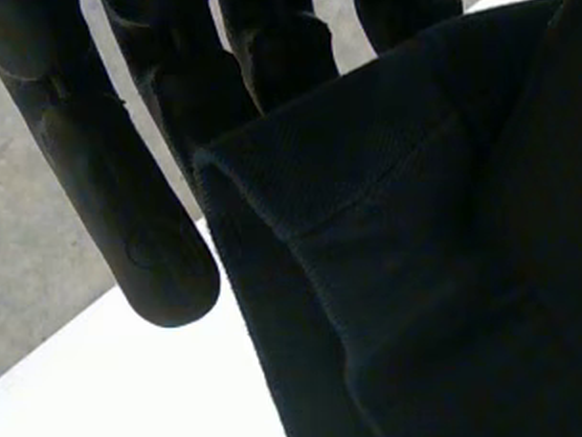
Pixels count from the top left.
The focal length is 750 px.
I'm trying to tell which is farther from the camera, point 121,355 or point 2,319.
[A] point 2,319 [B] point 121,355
[A]
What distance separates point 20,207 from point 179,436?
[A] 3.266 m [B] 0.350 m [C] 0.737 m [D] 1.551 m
[B]
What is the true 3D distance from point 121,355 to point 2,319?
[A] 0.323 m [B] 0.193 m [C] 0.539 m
[B]
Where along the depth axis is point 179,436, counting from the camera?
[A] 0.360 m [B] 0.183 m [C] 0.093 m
[A]
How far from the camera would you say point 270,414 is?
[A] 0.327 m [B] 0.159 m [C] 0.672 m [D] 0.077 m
[A]
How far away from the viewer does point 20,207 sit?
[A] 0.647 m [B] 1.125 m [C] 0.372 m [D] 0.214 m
[A]
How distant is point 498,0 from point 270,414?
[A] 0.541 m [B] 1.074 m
[A]
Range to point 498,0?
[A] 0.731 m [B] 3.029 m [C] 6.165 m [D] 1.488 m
[A]
